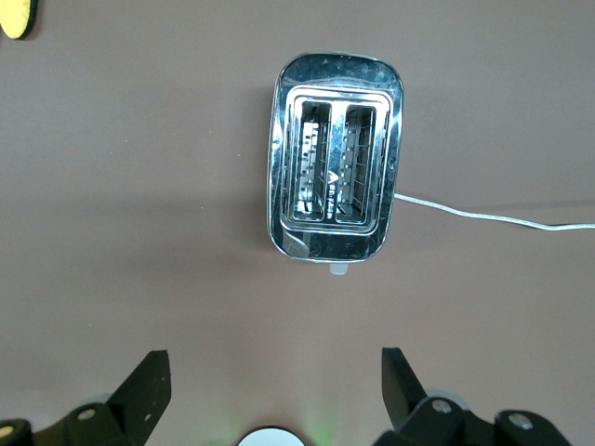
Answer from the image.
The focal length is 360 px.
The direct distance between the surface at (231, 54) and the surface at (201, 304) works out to 42.9 centimetres.
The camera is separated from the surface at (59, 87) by 57.1 centimetres.
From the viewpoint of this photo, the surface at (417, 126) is 59.3 centimetres away.
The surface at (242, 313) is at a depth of 65.6 centimetres.
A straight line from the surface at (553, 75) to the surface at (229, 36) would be 52.6 centimetres long.
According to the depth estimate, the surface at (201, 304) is 65.2 centimetres from the camera.
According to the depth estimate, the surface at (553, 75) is 57.8 centimetres from the camera.
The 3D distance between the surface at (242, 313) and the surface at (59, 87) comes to 48.2 centimetres.
